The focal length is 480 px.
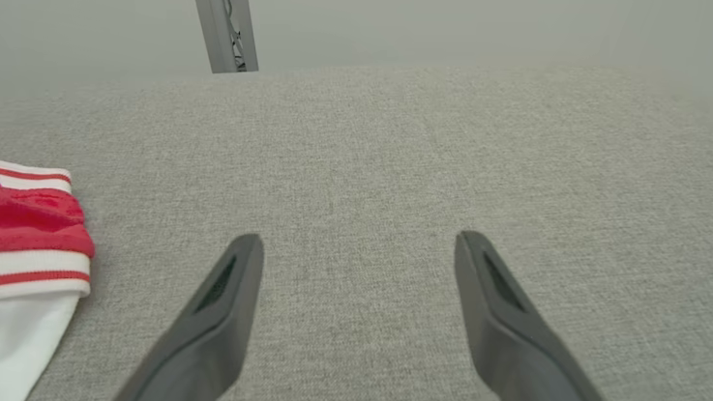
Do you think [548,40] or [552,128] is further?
[548,40]

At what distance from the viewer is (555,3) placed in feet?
2.229

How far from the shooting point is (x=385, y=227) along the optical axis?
0.728ft

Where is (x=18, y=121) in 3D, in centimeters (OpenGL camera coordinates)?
(-23.0, 5.4, -31.8)

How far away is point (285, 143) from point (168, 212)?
83mm

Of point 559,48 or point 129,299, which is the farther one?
point 559,48

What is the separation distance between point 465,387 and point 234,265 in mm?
104

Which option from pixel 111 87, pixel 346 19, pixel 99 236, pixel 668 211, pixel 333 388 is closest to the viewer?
pixel 333 388

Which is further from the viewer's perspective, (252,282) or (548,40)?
(548,40)

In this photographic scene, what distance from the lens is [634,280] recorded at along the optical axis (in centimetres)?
20.2

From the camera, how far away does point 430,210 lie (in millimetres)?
234

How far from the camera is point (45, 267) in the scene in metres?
0.171

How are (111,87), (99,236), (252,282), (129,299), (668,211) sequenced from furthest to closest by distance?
(111,87) → (668,211) → (99,236) → (129,299) → (252,282)

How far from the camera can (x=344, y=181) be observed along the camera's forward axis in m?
0.251

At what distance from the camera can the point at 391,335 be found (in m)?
0.176

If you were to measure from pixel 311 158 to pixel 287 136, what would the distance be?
0.031 m

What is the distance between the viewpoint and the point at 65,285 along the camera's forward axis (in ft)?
0.563

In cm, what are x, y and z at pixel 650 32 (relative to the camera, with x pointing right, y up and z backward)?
(44.2, 25.4, -71.4)

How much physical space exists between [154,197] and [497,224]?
0.558ft

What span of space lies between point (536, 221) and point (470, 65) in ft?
0.722

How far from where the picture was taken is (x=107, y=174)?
0.841 feet

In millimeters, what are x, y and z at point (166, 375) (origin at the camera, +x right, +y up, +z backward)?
(-28, -26, -70)

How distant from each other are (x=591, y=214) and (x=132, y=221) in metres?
0.223
